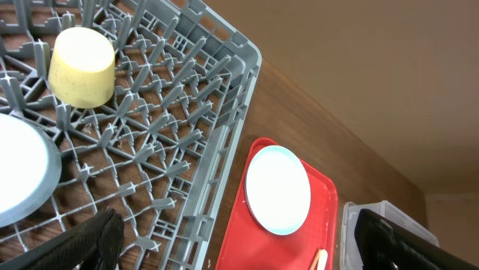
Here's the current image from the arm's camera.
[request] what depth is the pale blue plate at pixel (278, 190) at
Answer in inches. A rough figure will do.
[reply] The pale blue plate at pixel (278, 190) sits about 21 in away.
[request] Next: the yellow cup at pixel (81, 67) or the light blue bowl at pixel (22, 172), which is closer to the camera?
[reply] The light blue bowl is nearer the lens.
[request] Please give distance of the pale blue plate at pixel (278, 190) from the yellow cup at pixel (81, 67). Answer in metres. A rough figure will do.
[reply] My estimate is 0.42 m.
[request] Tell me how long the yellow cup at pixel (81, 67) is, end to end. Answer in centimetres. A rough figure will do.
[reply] Roughly 10 cm at its longest.
